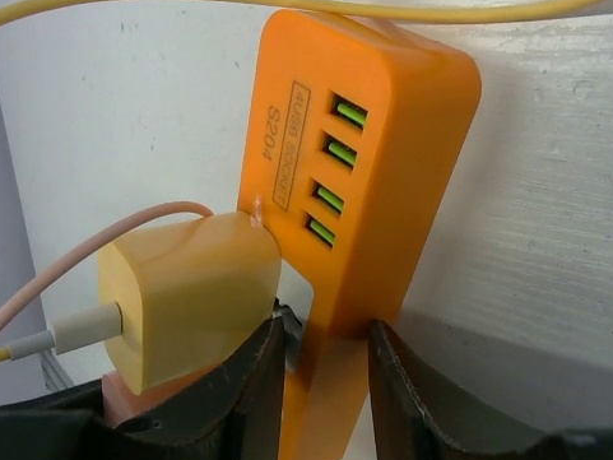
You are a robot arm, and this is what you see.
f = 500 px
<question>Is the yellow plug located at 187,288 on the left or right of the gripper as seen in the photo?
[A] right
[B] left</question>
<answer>B</answer>
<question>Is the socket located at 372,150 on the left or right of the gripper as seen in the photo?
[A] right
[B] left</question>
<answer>A</answer>
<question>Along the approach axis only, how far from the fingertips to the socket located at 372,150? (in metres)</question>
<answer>0.008 metres.</answer>
